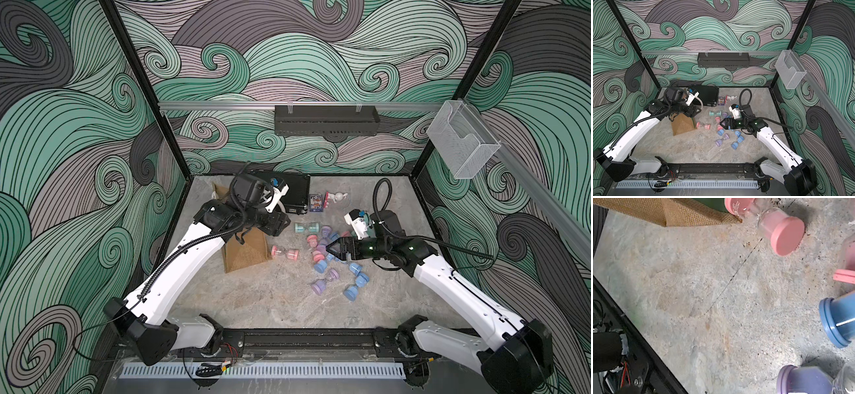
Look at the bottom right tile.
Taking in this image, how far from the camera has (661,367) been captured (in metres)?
0.463

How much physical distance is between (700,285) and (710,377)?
0.122 meters

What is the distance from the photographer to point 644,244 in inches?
20.85

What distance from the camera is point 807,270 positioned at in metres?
0.290

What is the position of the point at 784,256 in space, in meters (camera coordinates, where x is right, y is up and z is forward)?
(0.075, 0.045, 0.311)

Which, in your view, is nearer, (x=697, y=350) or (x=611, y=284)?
(x=697, y=350)

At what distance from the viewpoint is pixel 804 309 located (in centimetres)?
29.2

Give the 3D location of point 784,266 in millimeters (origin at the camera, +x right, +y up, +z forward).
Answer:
(75, 33, 310)

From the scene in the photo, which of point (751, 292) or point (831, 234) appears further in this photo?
point (751, 292)

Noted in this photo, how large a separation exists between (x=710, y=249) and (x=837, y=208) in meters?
0.200

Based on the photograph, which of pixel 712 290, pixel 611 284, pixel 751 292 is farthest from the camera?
pixel 611 284

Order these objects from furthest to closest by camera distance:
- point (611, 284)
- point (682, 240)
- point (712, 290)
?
point (611, 284) → point (682, 240) → point (712, 290)

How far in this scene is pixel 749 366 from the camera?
341 mm

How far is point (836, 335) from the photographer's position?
9.05 inches

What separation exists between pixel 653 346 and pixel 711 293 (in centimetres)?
15.9

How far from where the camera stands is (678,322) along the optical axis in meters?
0.443

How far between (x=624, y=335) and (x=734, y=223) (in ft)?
0.962

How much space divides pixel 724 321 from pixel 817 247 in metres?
0.161

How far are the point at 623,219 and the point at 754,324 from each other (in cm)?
41.4

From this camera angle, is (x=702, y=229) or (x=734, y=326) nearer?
(x=734, y=326)

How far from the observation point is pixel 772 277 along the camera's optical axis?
322 millimetres

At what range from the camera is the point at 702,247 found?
16.27 inches

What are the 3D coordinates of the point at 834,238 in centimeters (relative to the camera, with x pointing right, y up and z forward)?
(12.1, 5.8, 26.9)
